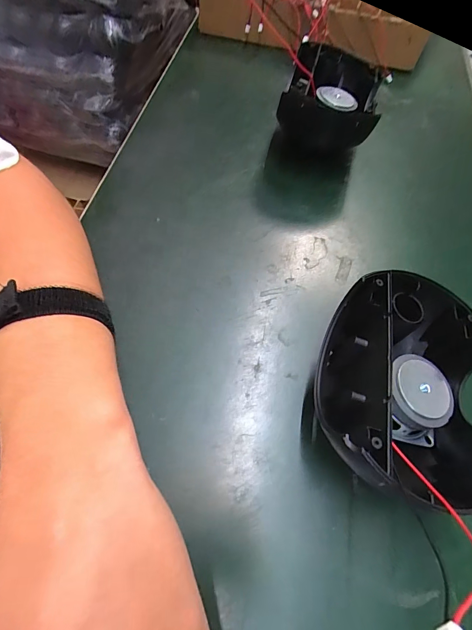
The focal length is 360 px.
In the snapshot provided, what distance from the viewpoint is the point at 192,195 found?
0.358 meters

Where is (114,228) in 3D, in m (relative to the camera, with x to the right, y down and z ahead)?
(-0.112, -0.079, 0.328)

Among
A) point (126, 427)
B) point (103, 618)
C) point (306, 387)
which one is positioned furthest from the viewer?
point (306, 387)

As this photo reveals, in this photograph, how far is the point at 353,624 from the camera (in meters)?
0.195

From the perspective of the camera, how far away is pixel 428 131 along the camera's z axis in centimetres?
42.6

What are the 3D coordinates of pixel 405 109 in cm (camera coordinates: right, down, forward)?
(20.5, -24.8, 43.3)

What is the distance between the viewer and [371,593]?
0.202m

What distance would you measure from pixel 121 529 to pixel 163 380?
12.4 centimetres

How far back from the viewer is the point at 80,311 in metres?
0.199

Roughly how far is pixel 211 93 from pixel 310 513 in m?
0.454

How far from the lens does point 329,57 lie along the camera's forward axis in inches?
14.44

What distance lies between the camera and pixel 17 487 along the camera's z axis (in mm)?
138

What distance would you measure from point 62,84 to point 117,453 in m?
1.313

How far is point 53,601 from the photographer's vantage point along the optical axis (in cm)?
11.8

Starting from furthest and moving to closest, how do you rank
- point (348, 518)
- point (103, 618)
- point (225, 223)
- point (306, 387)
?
point (225, 223) → point (306, 387) → point (348, 518) → point (103, 618)

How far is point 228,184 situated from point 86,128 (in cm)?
107.2

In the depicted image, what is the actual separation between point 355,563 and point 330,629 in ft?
0.115

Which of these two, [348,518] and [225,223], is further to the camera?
[225,223]

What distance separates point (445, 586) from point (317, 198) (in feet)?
1.011

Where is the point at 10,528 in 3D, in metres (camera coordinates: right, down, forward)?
(-0.082, 0.078, 0.130)

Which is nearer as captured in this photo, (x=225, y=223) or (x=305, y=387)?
(x=305, y=387)

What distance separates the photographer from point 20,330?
0.598ft

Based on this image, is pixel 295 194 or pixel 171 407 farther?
pixel 295 194
